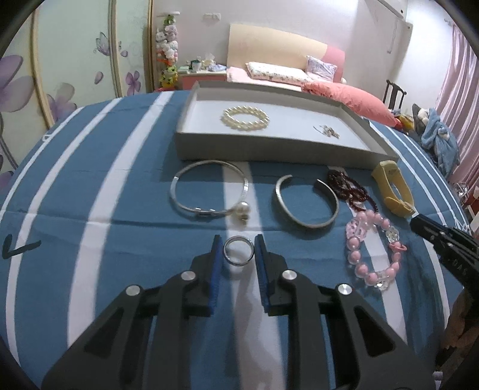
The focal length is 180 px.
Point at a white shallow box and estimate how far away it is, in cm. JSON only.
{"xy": [290, 138], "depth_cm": 17.7}
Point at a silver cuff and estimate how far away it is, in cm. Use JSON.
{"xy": [323, 187], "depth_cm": 18.0}
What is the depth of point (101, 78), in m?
0.791
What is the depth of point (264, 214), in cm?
15.6
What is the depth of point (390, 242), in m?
0.141
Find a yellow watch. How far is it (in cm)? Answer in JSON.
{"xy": [386, 174], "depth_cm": 19.3}
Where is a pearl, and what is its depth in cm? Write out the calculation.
Pixel: (242, 209)
Edges: (240, 219), (243, 201)
Size in the image = sqrt((243 - 240)^2 + (219 - 201)^2) = 18 px
Actual size ≈ 1.5 cm
Distance = focal length * actual size / size in the image = 180 * 1.5 / 18 = 15.0 cm
